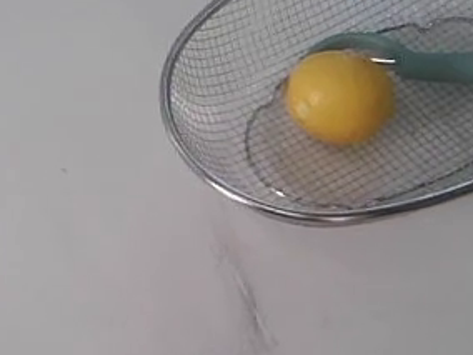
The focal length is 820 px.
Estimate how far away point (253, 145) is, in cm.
53.2
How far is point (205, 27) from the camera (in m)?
0.515
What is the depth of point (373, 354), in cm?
44.5
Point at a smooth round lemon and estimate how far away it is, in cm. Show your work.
Pixel: (340, 94)
Edges: (303, 59), (375, 131)
Apparent size = √((375 - 303)² + (131 - 59)²) = 102 px
Physical size ≈ 6.2 cm
Depth = focal length · physical size / apparent size = 820 · 6.2 / 102 = 49.8 cm
